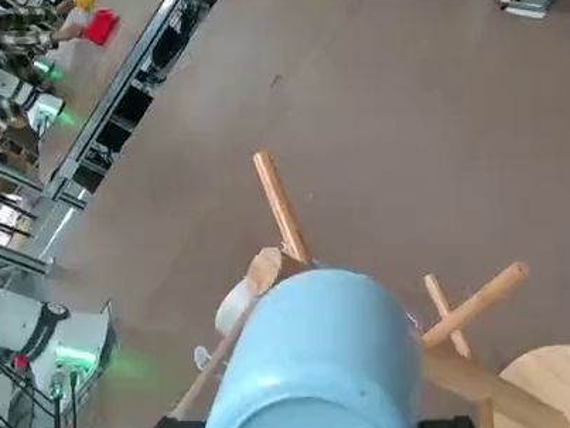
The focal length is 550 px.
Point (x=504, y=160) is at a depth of 62.6 cm.
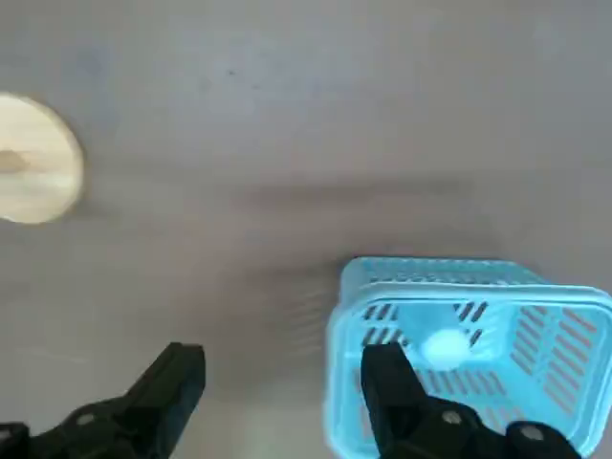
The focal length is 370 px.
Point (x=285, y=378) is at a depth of 52.7 cm.
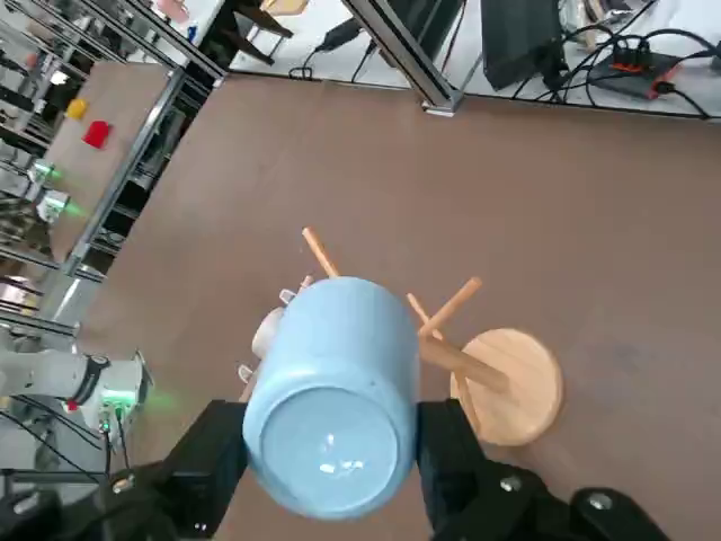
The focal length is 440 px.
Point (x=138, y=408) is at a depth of 118.9 cm.
